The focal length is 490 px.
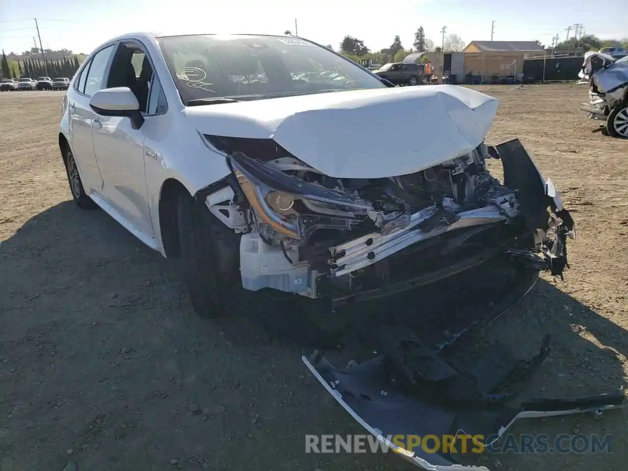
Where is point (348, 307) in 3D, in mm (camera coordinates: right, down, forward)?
(169, 360, 2459)

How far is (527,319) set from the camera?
319 centimetres

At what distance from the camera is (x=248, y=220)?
2496 millimetres

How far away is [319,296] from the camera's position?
96.1 inches

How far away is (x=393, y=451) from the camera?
6.45ft

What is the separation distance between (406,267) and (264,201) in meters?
0.83

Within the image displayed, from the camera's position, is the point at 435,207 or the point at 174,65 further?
the point at 174,65

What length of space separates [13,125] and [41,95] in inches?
1078

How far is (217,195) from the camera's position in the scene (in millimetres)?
2527

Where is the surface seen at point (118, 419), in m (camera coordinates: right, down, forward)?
(-0.96, 0.91, 2.44)

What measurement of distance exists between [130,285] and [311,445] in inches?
85.7

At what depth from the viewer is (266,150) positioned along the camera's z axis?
2.49 meters

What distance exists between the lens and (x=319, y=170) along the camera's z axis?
2266 millimetres

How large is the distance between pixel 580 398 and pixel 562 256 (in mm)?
905

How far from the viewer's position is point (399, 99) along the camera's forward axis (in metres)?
2.69

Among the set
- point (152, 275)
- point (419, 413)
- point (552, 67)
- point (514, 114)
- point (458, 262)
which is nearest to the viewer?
point (419, 413)

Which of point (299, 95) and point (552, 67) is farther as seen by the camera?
point (552, 67)

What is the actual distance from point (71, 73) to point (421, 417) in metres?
85.2

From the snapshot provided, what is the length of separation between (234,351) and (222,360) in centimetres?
11

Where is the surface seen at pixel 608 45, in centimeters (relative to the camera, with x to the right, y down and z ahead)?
(4491, -2895, 7556)

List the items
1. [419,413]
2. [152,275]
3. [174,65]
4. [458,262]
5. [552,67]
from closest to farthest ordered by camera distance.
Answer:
[419,413], [458,262], [174,65], [152,275], [552,67]

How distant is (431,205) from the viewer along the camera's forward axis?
255 cm
